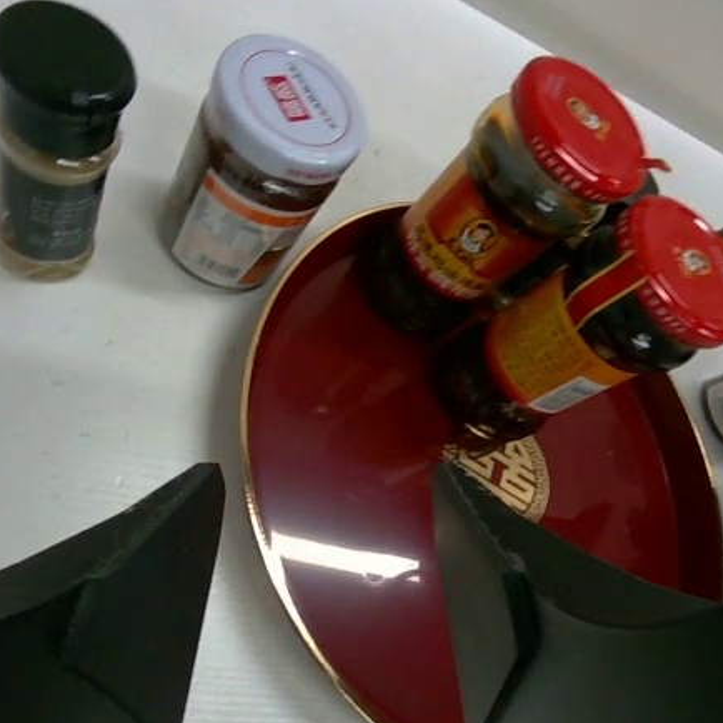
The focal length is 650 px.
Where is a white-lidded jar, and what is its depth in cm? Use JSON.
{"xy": [279, 134], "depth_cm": 23.2}
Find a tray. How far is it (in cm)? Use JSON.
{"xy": [345, 428], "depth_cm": 31.1}
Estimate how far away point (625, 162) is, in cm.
25.1
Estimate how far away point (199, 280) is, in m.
0.306
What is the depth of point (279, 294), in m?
0.291
